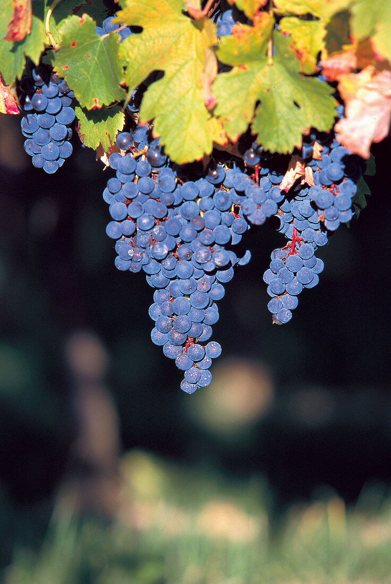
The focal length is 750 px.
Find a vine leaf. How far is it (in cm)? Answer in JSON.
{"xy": [268, 89], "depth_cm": 51.0}
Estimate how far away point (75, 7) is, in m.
0.578
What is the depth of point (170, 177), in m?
0.584
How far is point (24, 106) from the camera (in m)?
0.615
